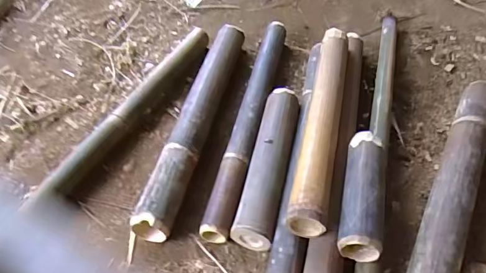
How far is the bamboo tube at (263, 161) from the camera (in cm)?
75.7
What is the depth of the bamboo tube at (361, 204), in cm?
65.7
